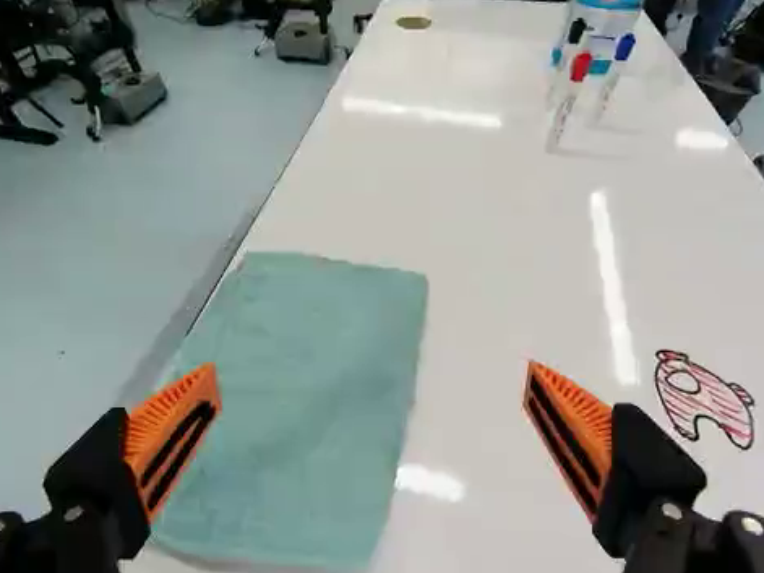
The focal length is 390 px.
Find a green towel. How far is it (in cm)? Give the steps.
Position in the image: (312, 393)
Endpoints: (264, 568), (312, 257)
Size in pixels = √((312 - 264)² + (568 - 257)²) = 315 px
Actual size ≈ 24.7 cm
Depth = focal length · actual size / size in pixels = 390 · 24.7 / 315 = 30.6 cm
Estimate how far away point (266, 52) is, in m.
2.671
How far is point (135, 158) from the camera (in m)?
1.887
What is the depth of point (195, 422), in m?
0.160
